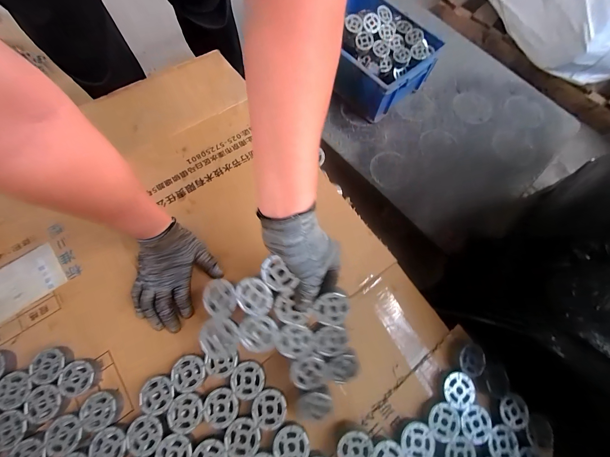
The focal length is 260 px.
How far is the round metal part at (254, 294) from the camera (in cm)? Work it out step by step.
Edges: (254, 277), (254, 315)
Physical size ~ 5.4 cm
Size in pixels = 315 - 277 = 38 px
Depth = focal length * physical size / size in pixels = 260 * 5.4 / 38 = 36.9 cm
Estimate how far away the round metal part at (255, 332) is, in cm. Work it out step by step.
Edges: (238, 330), (278, 330)
Physical size ~ 5.6 cm
Size in pixels = 278 - 238 = 40 px
Depth = focal length * physical size / size in pixels = 260 * 5.6 / 40 = 36.4 cm
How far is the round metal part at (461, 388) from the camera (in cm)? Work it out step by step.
Edges: (459, 371), (459, 410)
Physical size ~ 6.3 cm
Size in pixels = 410 - 371 = 39 px
Depth = focal length * physical size / size in pixels = 260 * 6.3 / 39 = 42.0 cm
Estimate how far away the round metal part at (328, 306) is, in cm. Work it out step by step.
Edges: (312, 308), (349, 308)
Physical size ~ 5.1 cm
Size in pixels = 349 - 312 = 37 px
Depth = focal length * physical size / size in pixels = 260 * 5.1 / 37 = 35.8 cm
